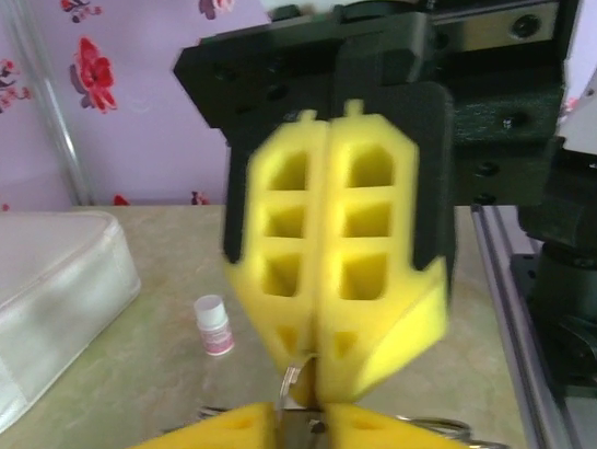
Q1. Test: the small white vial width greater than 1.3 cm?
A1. yes

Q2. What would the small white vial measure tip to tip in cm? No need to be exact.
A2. 6 cm

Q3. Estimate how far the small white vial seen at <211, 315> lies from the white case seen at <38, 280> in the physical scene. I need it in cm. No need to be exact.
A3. 16 cm

